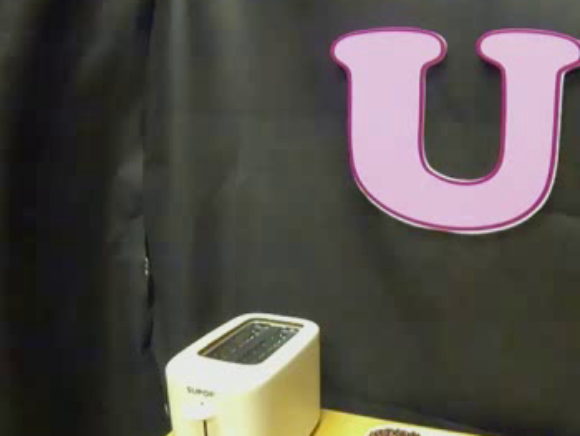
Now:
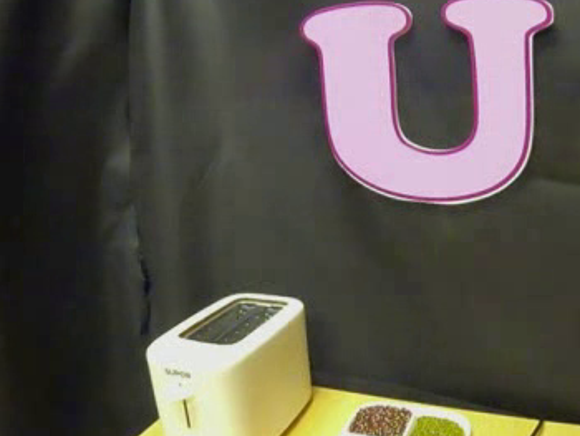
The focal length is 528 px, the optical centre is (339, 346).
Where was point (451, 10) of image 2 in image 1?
[486, 43]
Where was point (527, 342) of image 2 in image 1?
[535, 369]
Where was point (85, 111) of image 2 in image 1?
[102, 117]
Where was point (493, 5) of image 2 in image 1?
[528, 42]
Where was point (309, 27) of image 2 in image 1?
[339, 48]
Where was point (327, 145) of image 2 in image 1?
[349, 168]
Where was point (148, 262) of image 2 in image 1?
[154, 276]
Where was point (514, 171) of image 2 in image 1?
[535, 205]
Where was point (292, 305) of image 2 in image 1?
[308, 328]
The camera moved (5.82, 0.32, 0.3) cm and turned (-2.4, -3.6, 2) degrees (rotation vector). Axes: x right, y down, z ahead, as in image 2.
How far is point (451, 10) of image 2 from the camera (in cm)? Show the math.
In image 1: (486, 43)
Lens distortion: too large to triangulate
Estimated depth ≈ 45.9 cm
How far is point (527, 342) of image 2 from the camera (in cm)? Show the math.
In image 1: (535, 369)
Lens distortion: too large to triangulate
Estimated depth ≈ 61.2 cm
